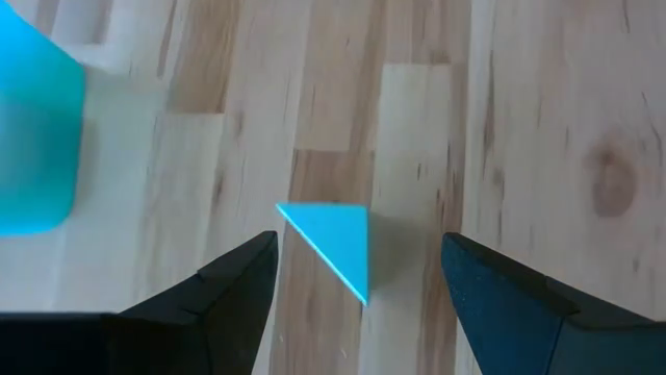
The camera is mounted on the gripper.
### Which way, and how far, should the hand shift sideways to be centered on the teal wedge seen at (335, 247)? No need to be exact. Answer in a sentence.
Relative to the jaws, the side-to-side position of the teal wedge seen at (335, 247) is 1 centimeter to the left.

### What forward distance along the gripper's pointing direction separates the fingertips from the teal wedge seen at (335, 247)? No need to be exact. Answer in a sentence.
The gripper's remaining advance to be level with the teal wedge seen at (335, 247) is 3 centimeters.

